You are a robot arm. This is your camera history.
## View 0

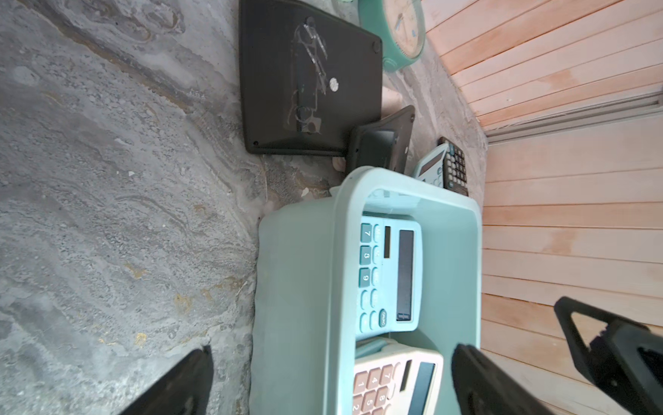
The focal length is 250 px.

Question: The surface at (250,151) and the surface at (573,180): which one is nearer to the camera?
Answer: The surface at (250,151)

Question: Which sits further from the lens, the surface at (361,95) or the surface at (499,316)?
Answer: The surface at (499,316)

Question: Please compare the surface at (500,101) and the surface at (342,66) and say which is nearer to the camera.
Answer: The surface at (342,66)

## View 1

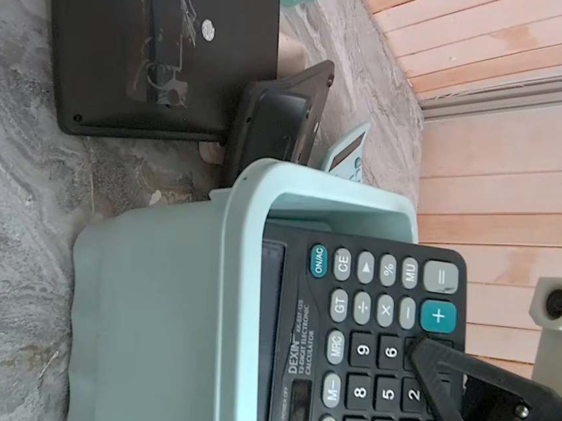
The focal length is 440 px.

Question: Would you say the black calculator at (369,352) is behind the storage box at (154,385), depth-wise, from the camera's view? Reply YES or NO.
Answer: YES

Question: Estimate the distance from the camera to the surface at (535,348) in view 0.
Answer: 608 millimetres

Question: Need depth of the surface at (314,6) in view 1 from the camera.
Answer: 496 millimetres

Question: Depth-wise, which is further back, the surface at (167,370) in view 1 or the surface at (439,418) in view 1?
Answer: The surface at (439,418) in view 1

